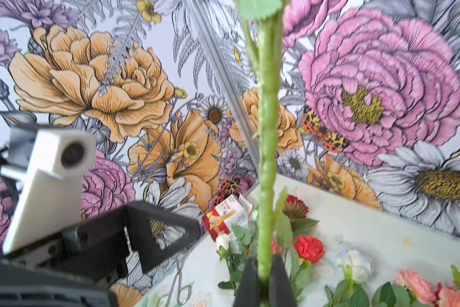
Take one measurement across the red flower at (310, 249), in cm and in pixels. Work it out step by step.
Real size ≈ 6.8 cm
Endpoints: (296, 242), (323, 255)
Size in the image = sqrt((323 - 296)^2 + (255 - 242)^2) = 30 px
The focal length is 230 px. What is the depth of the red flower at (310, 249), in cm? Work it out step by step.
Distance from the camera = focal length * real size / size in the image = 230 * 6.8 / 30 = 52.1 cm
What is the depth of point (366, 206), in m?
0.67
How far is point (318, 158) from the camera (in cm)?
73.5
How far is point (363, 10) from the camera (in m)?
0.43
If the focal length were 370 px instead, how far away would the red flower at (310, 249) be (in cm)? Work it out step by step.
Distance from the camera = focal length * real size / size in the image = 370 * 6.8 / 30 = 83.9 cm
